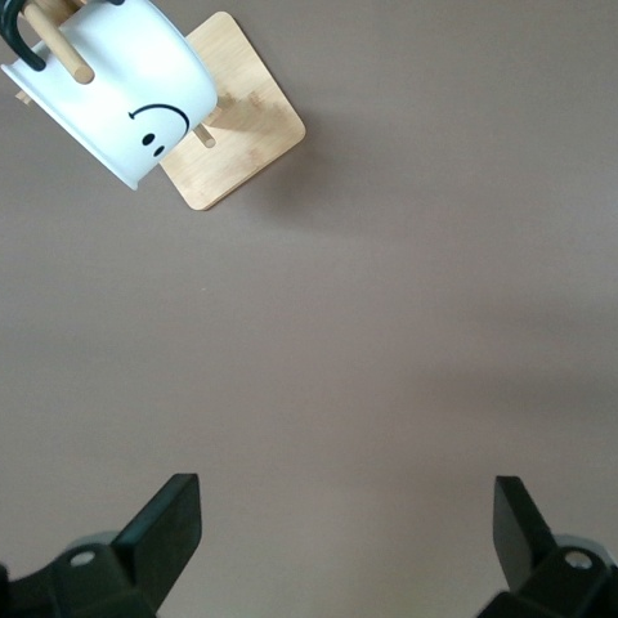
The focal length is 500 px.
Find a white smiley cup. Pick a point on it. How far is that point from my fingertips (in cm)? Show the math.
Where the fingertips would meet: at (347, 503), depth ≈ 16.4 cm
White smiley cup: at (152, 90), depth ≈ 29.2 cm
Ahead = object depth - fingertip depth = 29.2 - 16.4 = 12.8 cm
Right of the fingertips ≈ -12.3 cm
Down from the fingertips ≈ -19.4 cm
Total distance = √(ahead² + right² + down²) = √(12.8² + (-12.3)² + (-19.4)²) = 26.3 cm
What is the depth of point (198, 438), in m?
0.615
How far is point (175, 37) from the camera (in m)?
0.292
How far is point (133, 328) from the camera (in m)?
0.601
